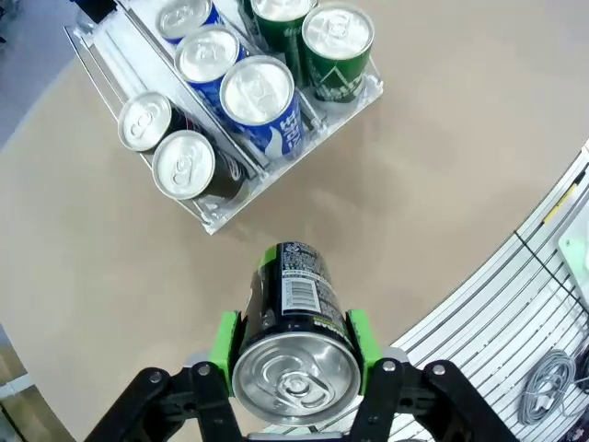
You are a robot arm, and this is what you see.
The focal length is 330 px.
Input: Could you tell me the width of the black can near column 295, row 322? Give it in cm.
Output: 4.7 centimeters, roughly.
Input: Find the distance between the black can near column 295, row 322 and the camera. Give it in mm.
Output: The camera is 116 millimeters from the black can near column 295, row 322.
